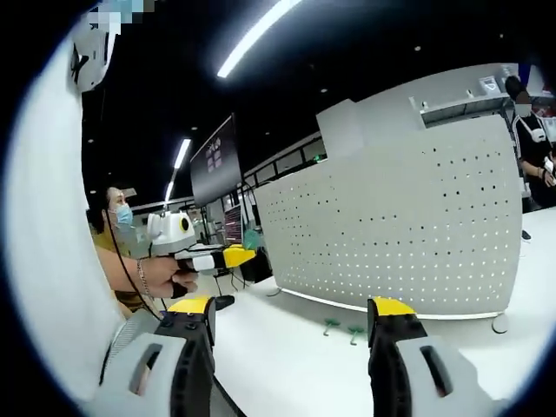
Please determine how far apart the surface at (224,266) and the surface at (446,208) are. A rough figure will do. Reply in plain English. Around 377mm, point to point.
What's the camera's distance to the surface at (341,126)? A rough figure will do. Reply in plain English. Depth: 2697mm.
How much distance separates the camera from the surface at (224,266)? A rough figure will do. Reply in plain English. 259mm or so.
